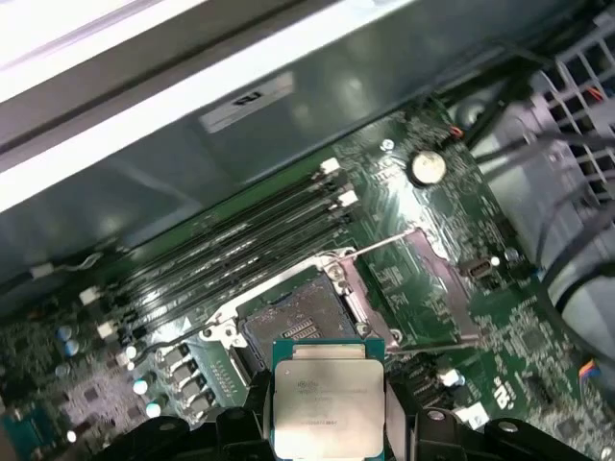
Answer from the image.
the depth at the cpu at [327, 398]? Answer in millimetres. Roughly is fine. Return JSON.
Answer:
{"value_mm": 147}
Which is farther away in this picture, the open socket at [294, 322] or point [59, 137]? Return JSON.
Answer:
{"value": "open socket at [294, 322]"}
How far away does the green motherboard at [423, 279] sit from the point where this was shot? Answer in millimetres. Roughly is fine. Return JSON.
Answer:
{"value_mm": 230}
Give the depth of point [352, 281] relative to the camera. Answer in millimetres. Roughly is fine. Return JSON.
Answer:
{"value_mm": 218}
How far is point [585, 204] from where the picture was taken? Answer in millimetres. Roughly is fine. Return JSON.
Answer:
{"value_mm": 251}
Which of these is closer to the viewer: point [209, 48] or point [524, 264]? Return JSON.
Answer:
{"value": "point [209, 48]"}
